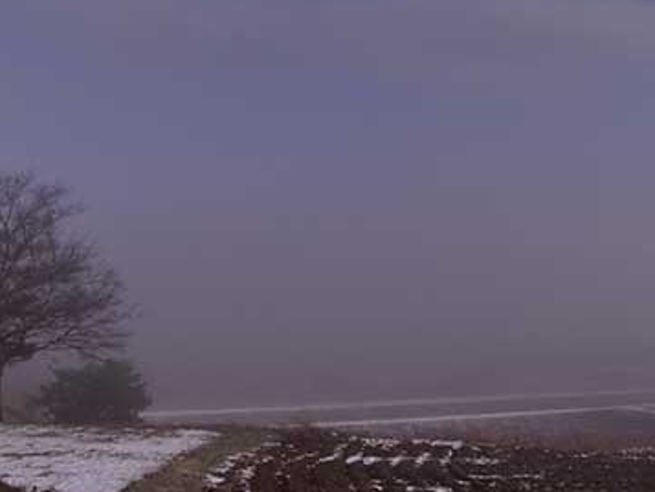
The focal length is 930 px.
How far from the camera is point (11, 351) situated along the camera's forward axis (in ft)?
125

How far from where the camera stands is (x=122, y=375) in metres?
53.2

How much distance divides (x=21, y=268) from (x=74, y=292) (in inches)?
90.4

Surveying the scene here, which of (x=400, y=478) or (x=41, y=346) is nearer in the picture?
(x=400, y=478)

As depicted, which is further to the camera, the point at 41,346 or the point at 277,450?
the point at 41,346

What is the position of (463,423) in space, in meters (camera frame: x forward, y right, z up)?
(57.12, 8.36, -10.91)

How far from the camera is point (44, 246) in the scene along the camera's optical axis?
3796 cm

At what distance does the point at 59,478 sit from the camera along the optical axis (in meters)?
21.0

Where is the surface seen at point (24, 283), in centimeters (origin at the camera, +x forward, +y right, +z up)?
(3724, -1211, -152)

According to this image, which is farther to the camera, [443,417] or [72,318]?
[443,417]

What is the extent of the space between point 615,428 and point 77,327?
3288 cm

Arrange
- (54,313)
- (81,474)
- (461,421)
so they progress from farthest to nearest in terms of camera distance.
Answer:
(461,421) > (54,313) > (81,474)

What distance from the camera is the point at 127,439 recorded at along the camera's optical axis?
29.7 meters

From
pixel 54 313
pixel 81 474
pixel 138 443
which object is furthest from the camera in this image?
pixel 54 313

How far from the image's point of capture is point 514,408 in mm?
68988

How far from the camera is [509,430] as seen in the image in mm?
51979

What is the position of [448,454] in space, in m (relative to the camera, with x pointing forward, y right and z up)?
(29.80, 3.89, -6.69)

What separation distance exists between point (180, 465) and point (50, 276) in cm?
1580

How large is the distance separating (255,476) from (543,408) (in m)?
49.0

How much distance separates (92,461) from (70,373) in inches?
1252

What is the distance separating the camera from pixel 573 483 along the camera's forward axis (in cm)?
2337

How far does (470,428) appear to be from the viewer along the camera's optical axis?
174 ft

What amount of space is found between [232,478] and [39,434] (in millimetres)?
9793
